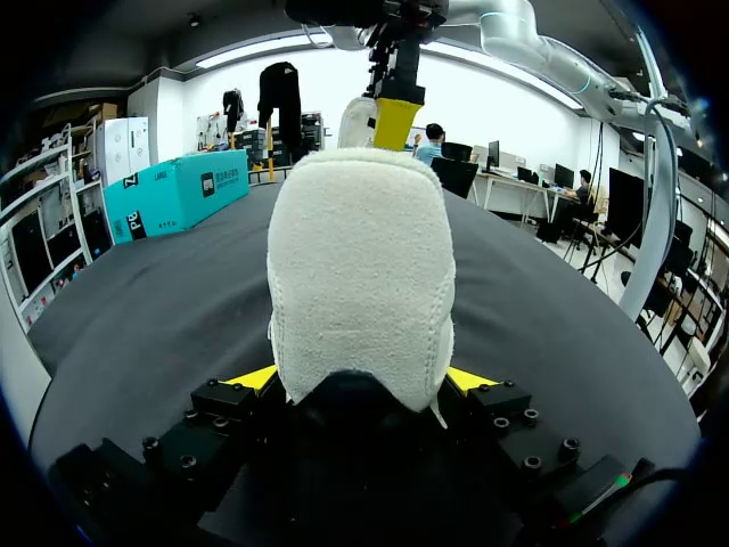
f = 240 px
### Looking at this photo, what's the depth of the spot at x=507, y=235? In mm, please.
It's 369 mm away.

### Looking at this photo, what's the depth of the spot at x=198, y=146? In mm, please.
It's 2550 mm away.

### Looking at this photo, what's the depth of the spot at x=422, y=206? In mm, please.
It's 60 mm away.

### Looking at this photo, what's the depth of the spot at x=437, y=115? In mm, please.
It's 2641 mm away.

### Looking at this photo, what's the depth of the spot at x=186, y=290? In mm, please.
It's 208 mm away.

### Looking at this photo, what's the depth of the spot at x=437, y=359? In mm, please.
It's 69 mm away.

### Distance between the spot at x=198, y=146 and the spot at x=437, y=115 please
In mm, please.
Estimated: 3485 mm.

